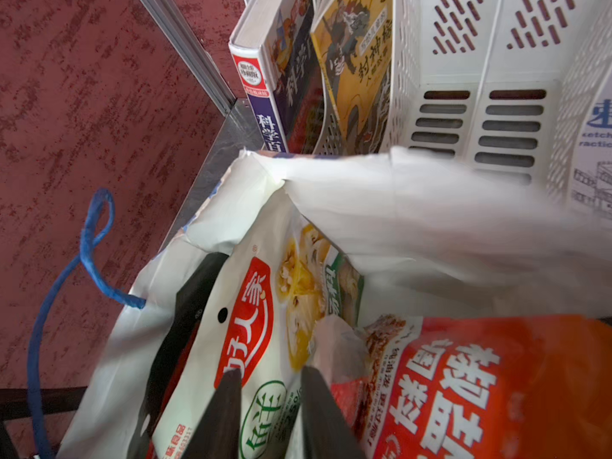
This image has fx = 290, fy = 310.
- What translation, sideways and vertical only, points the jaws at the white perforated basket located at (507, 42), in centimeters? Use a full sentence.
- To line the gripper up with the white perforated basket located at (507, 42), it should move 28.1 cm right and 11.3 cm up.
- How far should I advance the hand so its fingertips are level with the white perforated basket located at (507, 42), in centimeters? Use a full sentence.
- Ignoring sideways offset, the white perforated basket located at (507, 42) is ahead of the fingertips along the gripper's pointing direction by 33.2 cm.
